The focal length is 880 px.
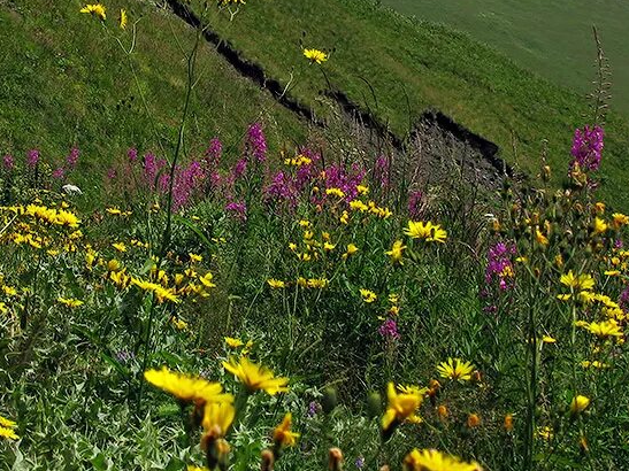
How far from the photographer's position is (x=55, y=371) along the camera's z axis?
12.8ft

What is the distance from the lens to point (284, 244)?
21.1 ft

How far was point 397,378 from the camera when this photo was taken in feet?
16.7

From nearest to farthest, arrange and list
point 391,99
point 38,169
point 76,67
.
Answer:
point 38,169, point 76,67, point 391,99

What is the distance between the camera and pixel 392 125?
933 inches

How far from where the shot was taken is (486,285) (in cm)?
589

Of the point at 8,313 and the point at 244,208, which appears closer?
the point at 8,313

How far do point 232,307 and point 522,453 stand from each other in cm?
254

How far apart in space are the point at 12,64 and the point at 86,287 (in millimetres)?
11767

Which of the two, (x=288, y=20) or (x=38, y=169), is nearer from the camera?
(x=38, y=169)

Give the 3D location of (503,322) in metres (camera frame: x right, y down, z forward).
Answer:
(1.06, 0.48, 5.01)

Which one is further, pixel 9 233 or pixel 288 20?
pixel 288 20

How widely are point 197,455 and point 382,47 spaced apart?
27.7 meters

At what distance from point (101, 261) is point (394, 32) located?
2850cm

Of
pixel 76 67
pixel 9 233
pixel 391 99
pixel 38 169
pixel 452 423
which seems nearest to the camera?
pixel 452 423

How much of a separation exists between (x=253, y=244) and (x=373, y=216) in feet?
3.06

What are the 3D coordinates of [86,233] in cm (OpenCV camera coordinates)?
(-178, -2, 691)

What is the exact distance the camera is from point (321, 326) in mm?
5404

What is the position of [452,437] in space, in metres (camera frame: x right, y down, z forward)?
(0.62, 0.89, 4.04)

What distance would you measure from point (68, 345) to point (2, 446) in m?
0.93

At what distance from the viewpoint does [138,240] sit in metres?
6.67

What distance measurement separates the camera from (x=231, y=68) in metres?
21.6

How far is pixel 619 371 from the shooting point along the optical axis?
410cm
